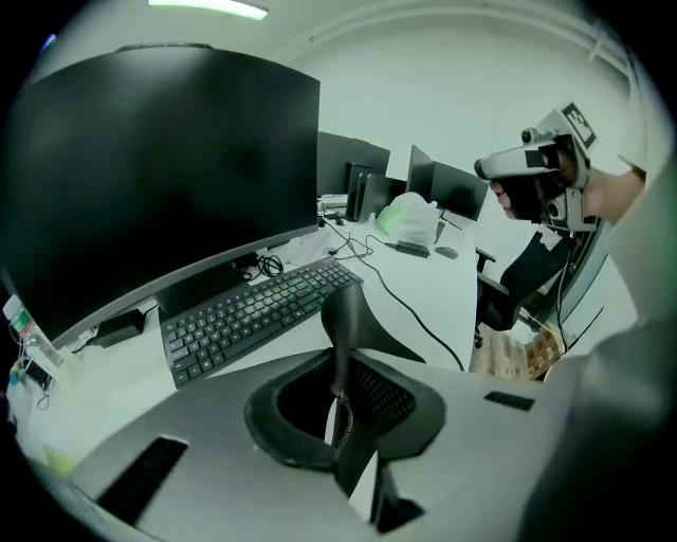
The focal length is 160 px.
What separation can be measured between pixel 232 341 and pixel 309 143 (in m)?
0.374

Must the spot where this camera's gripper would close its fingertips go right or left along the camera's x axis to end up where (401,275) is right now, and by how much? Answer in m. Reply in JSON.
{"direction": "right", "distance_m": 0.179}

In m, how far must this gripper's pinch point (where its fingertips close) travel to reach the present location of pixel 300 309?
0.202

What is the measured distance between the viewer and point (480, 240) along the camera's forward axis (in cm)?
118.3

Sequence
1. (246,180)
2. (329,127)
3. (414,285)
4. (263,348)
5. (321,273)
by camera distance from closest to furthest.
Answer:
1. (246,180)
2. (263,348)
3. (321,273)
4. (414,285)
5. (329,127)

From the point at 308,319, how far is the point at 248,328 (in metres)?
0.110

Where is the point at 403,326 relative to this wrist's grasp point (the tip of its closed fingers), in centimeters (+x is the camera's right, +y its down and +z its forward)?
(12.3, 6.2, 19.5)

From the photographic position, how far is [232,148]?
16.3 centimetres

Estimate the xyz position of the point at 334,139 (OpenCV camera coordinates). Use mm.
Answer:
(-24, -667, 675)

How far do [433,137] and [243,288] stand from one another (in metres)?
1.865

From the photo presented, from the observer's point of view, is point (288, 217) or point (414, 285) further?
point (414, 285)

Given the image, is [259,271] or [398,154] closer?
[259,271]

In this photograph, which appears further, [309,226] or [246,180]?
[309,226]

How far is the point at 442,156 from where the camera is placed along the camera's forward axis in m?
1.139

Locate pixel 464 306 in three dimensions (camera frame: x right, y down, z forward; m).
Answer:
(0.348, 0.100, 0.371)

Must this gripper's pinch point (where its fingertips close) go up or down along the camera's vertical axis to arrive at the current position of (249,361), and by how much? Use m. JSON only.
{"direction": "down", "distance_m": 0.089}

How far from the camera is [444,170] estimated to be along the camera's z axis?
1012 millimetres

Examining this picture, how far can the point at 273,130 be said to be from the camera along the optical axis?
0.632ft

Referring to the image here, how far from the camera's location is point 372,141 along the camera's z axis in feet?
4.884

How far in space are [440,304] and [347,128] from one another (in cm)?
221.1

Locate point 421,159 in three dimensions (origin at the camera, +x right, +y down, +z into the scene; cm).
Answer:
(45.9, -62.5, 73.1)

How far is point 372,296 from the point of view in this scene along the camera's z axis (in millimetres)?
373

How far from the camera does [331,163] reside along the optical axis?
74.6 centimetres

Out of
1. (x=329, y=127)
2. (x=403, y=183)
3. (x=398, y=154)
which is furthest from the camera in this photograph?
(x=329, y=127)

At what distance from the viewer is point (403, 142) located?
1.303 metres

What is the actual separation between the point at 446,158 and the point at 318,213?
52.23 inches

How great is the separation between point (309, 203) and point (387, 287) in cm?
28.0
